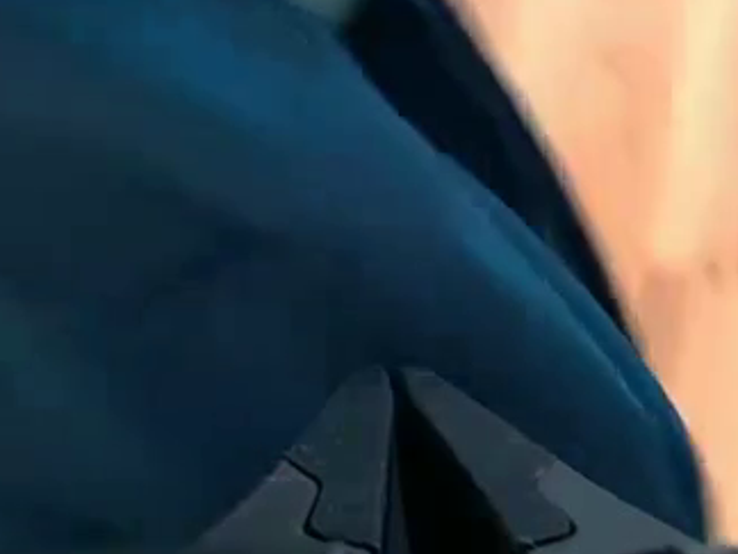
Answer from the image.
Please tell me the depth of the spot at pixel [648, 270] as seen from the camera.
9.5 inches

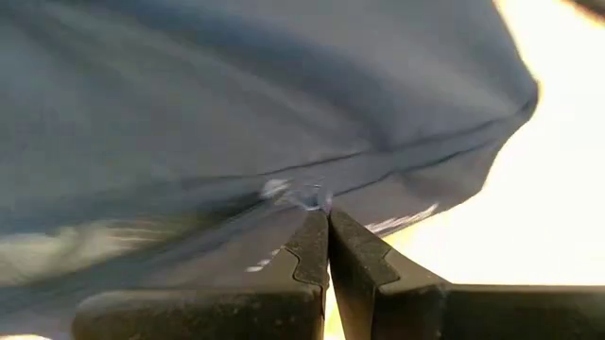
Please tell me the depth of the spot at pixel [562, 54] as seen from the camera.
13.9 inches

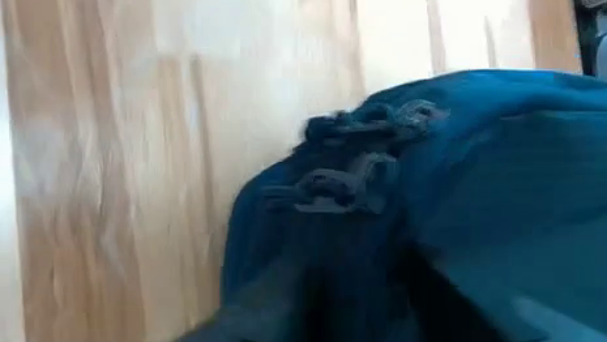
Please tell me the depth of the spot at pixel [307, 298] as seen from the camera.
3.4 inches

